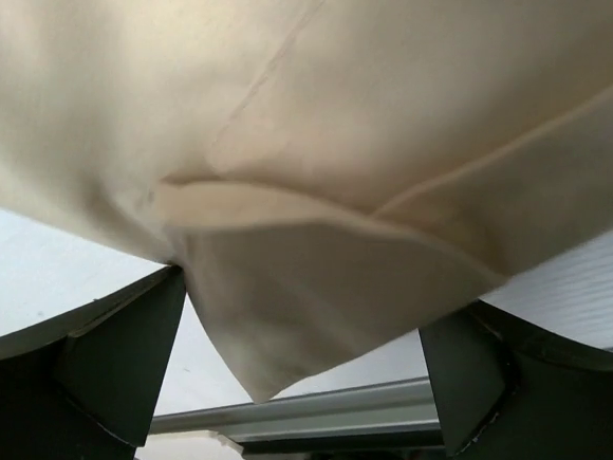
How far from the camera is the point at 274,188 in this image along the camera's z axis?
119 millimetres

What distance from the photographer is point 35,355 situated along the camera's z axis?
0.241 ft

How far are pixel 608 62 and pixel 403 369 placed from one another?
0.506 ft

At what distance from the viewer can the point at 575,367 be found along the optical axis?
6.1cm

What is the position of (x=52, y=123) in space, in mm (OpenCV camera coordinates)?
(-88, -37, 144)

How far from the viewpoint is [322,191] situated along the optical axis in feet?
0.387

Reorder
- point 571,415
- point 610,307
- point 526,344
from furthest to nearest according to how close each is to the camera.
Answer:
point 610,307, point 526,344, point 571,415

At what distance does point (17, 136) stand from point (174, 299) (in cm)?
8.2

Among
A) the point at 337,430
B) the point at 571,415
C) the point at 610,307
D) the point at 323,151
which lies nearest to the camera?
the point at 571,415

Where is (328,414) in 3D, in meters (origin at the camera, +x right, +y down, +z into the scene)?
(0.014, 0.117, 0.262)

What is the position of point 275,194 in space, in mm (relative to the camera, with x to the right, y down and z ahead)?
(-9, -10, 118)

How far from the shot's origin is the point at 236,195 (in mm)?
121

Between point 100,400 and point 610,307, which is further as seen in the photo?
point 610,307

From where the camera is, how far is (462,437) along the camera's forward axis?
0.100 m

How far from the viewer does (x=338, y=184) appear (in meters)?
0.116

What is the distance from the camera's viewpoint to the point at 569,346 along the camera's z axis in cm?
7.8

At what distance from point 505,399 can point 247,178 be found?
0.084 m

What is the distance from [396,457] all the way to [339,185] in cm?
21.7

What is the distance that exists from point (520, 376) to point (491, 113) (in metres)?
0.058

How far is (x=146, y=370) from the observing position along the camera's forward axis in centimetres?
12.0

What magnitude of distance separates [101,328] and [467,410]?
0.087 metres

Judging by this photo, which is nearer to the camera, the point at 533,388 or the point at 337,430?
the point at 533,388
